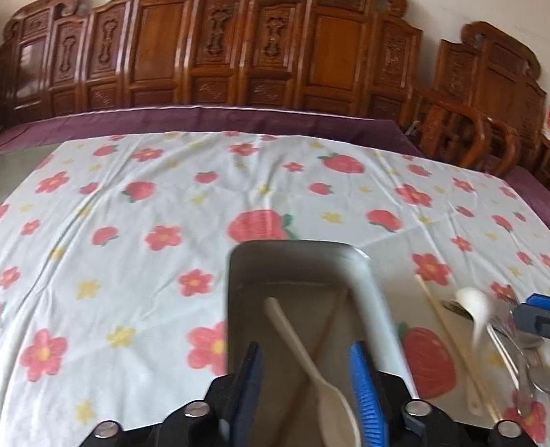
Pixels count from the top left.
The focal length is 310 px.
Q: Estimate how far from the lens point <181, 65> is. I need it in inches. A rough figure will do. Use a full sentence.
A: The camera sees point <181, 65> at a depth of 42in.
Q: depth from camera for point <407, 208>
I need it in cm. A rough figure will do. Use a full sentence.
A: The range from the camera to point <407, 208> is 44cm.
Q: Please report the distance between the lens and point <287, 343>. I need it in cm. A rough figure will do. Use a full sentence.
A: In camera coordinates, point <287, 343> has a depth of 24cm.
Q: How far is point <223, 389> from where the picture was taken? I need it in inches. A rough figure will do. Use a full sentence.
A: Measured from the camera, point <223, 389> is 3in away.
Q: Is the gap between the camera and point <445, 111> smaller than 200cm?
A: yes
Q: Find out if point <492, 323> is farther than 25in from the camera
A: no
